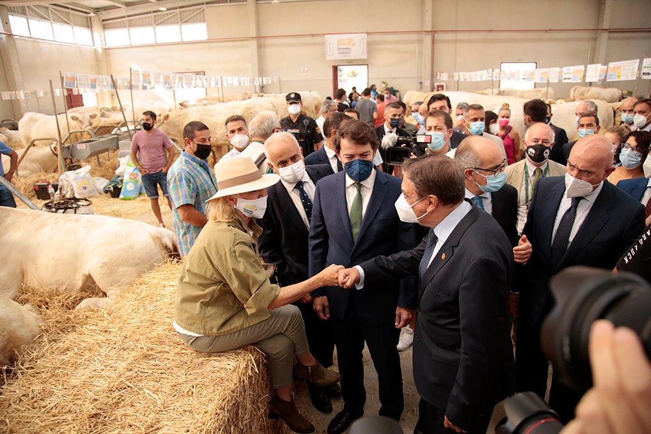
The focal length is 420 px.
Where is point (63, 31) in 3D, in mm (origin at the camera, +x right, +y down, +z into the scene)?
(-14538, -10294, 23141)

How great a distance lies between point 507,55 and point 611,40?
5148 mm

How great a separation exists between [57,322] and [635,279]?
3646mm

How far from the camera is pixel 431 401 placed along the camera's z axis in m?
2.03

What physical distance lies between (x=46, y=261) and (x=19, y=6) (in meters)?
22.9

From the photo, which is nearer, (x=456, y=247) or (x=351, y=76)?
(x=456, y=247)

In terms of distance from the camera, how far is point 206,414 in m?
1.97

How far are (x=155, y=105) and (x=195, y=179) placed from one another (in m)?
17.5

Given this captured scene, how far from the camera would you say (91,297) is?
3.76 meters

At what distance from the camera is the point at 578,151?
2.35 meters

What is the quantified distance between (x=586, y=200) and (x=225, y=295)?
2086mm

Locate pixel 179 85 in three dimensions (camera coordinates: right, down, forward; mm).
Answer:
(-4468, -4020, 12750)

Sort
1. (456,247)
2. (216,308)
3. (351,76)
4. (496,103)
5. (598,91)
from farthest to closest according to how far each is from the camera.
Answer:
(351,76) → (598,91) → (496,103) → (216,308) → (456,247)

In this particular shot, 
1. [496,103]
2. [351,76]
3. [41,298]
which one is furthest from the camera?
[351,76]

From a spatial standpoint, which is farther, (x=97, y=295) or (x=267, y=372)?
(x=97, y=295)

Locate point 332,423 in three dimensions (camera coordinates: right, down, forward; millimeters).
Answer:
(51, 1407, 2834)

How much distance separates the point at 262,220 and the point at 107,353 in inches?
49.5

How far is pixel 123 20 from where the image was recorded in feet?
81.7

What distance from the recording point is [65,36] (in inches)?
917

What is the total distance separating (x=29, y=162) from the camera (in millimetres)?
10539

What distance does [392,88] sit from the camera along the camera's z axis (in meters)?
22.8

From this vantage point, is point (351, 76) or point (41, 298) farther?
point (351, 76)

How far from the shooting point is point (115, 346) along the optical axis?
259 centimetres
